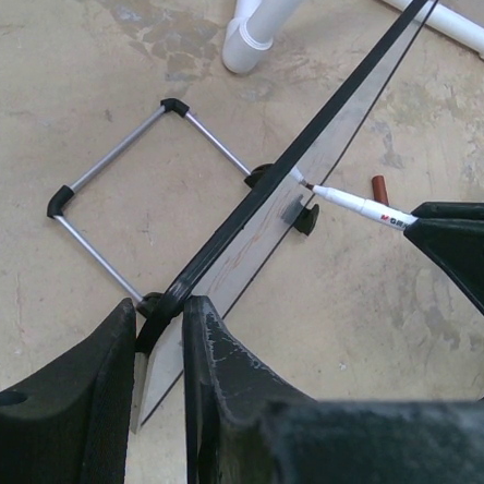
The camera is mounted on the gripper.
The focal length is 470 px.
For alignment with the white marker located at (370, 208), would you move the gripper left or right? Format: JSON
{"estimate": "right"}
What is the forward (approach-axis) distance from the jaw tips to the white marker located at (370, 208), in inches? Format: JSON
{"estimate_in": 3.8}
